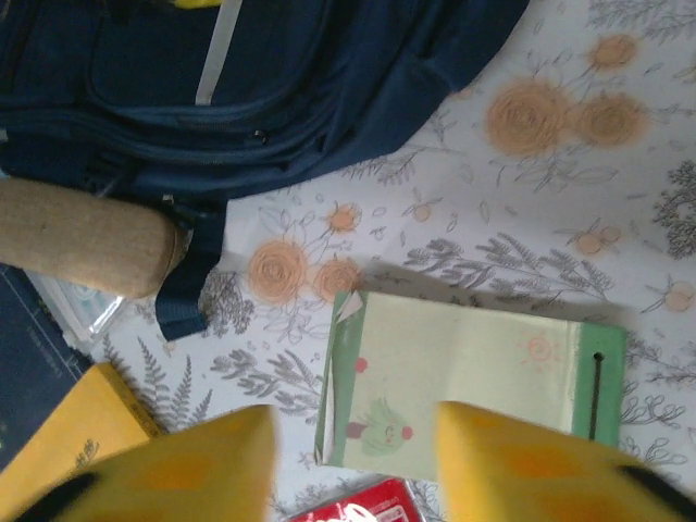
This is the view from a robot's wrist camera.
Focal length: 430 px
How much distance separates the camera from the backpack at column 273, row 65? Reply in plain English.
=> Seen from the camera, the backpack at column 273, row 65 lies at a depth of 220 mm.
Is the distance from the camera to the spot at pixel column 107, row 17 greater than the distance to the spot at pixel column 564, row 420? Return a boolean.
=> true
Need depth of the spot at pixel column 604, row 402 from the camera. Reply in plain English.
=> The spot at pixel column 604, row 402 lies at roughly 203 mm from the camera.
Checking: how far is the spot at pixel column 541, row 232 from my camera right now? Reply in plain English.
=> The spot at pixel column 541, row 232 sits 228 mm from the camera.
So how far away from us is the spot at pixel column 377, row 116 in this picture? Reply in plain English.
=> From the lens, the spot at pixel column 377, row 116 is about 233 mm away.
Please report the distance between the lens and the spot at pixel column 72, row 29. Reply in plain English.
=> The scene depth at the spot at pixel column 72, row 29 is 255 mm.
